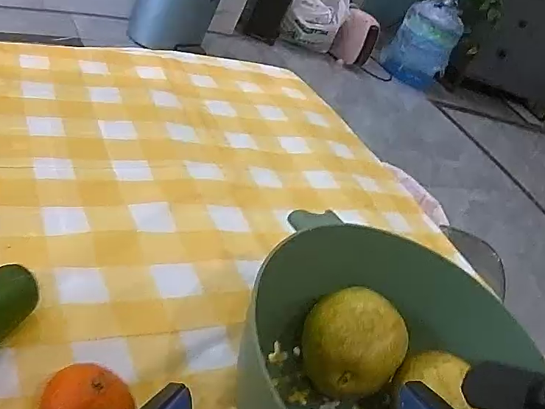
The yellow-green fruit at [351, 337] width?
About 5.7 cm.

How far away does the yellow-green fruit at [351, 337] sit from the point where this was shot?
The yellow-green fruit at [351, 337] sits about 29.2 cm away.

